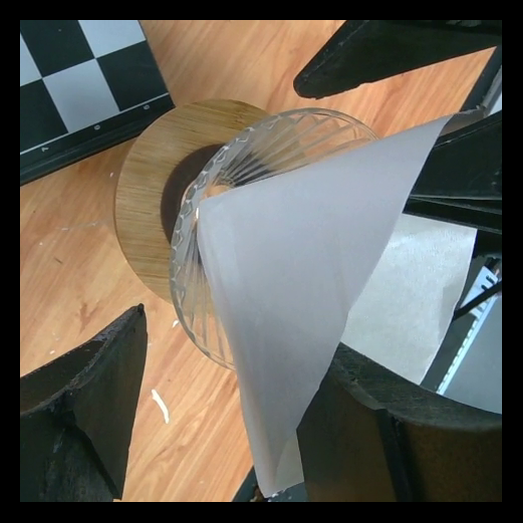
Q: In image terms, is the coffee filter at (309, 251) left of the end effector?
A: No
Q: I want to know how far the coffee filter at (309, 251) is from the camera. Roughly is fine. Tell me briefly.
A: Seen from the camera, the coffee filter at (309, 251) lies at a depth of 11 cm.
